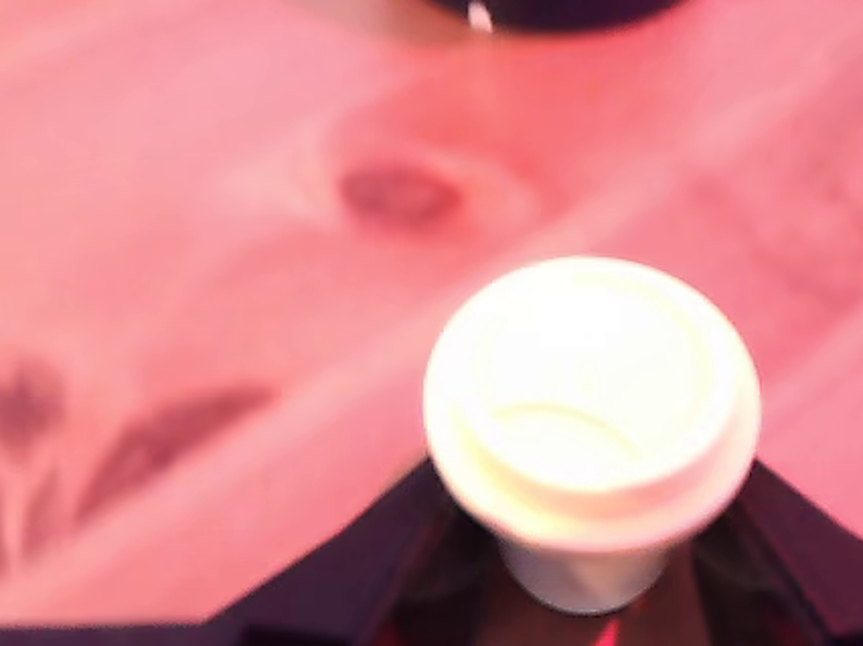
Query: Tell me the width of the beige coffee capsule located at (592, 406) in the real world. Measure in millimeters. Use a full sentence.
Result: The real width of the beige coffee capsule located at (592, 406) is roughly 34 mm.
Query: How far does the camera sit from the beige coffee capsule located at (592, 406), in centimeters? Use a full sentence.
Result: The range from the camera to the beige coffee capsule located at (592, 406) is 9.6 cm.
